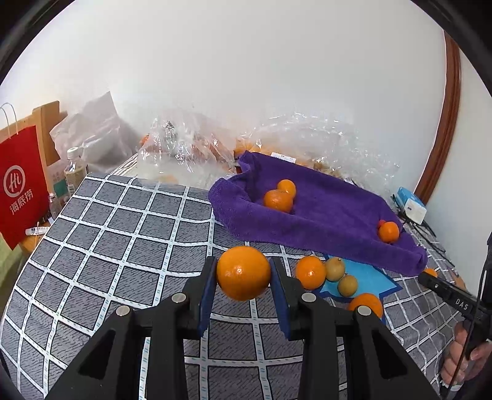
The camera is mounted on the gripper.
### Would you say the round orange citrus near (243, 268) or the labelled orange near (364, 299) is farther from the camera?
the labelled orange

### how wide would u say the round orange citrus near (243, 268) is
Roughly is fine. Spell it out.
three centimetres

